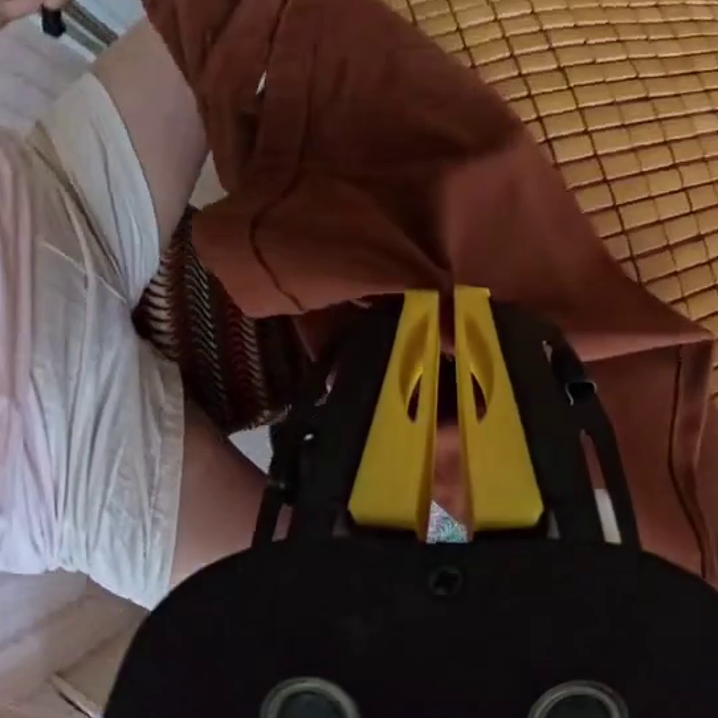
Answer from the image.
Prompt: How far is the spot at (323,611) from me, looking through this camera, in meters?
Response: 0.049m.

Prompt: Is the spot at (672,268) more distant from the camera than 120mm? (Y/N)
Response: Y.

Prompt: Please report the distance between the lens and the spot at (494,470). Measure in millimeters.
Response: 66mm.

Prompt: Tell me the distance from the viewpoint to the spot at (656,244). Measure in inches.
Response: 8.0in.

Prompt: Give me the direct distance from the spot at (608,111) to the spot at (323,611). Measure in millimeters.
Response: 327mm.

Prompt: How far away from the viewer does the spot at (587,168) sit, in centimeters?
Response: 20.8cm.

